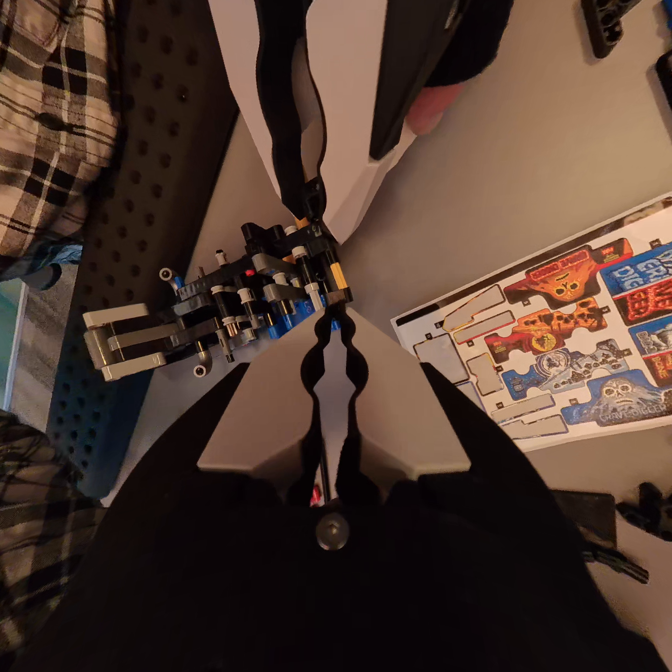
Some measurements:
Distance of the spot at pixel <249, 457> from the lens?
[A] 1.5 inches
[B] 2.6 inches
B
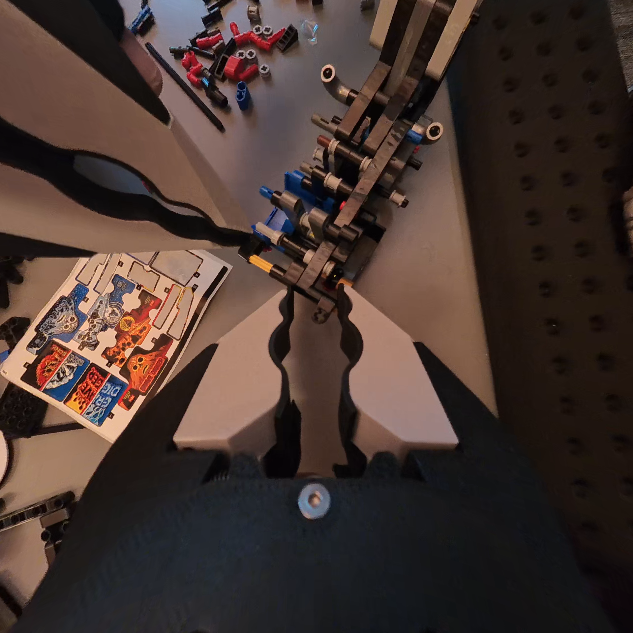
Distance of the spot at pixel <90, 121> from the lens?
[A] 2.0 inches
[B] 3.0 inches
B
